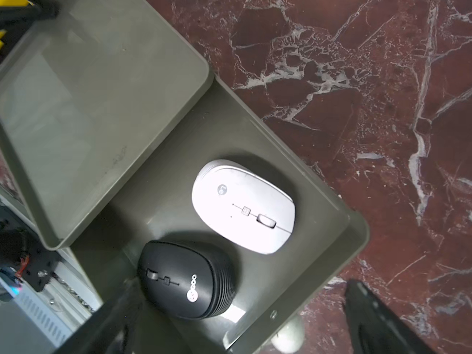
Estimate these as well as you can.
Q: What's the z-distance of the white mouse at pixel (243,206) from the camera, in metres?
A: 0.209 metres
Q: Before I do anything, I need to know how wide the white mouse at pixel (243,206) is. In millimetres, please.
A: 57 millimetres
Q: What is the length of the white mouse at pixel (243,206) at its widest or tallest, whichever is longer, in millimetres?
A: 95 millimetres
